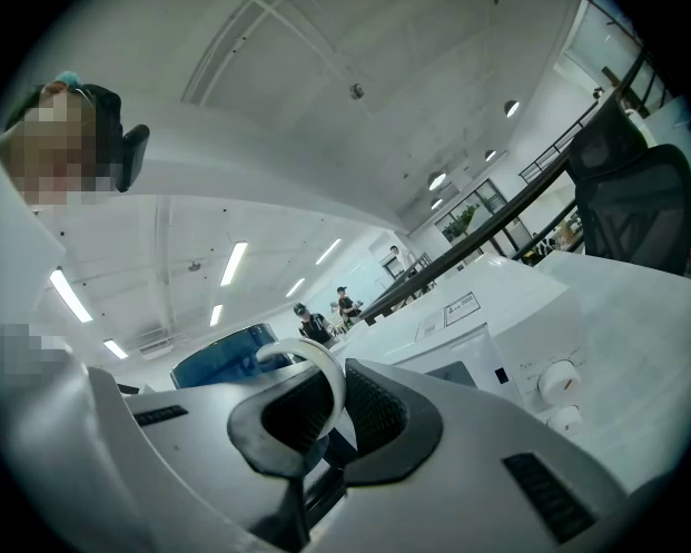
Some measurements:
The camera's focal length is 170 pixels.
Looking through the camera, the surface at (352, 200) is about 93.4 in away.
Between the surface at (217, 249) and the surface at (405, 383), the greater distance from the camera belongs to the surface at (217, 249).
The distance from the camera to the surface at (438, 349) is 6.4 in.
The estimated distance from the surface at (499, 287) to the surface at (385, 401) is 7.6 in.
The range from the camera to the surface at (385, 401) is 2.5 in.
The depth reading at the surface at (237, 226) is 114.7 in.
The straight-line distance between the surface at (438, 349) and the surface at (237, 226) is 145.3 in.
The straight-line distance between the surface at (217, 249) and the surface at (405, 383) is 157.5 in.
